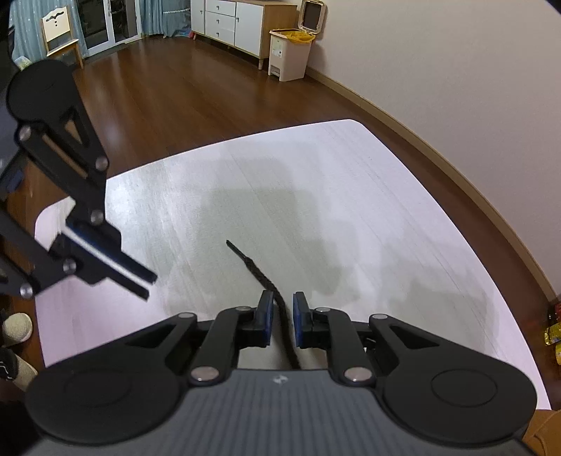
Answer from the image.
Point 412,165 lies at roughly 1.352 m from the camera.
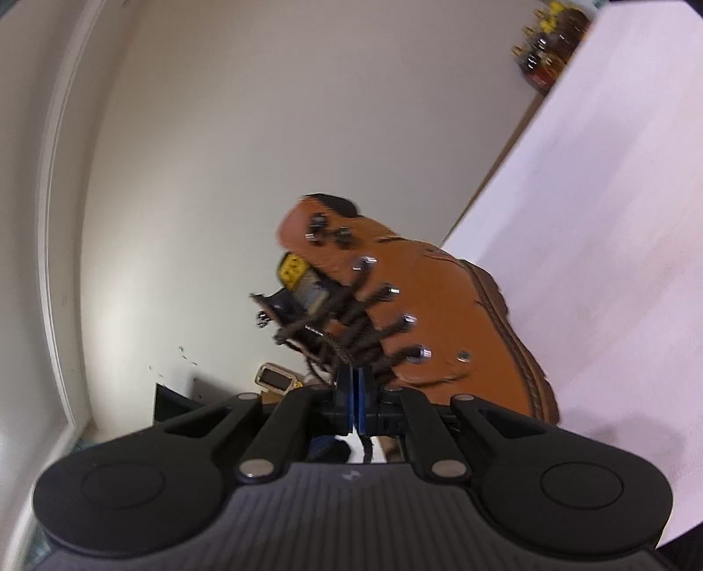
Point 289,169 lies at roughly 1.461 m from the camera.
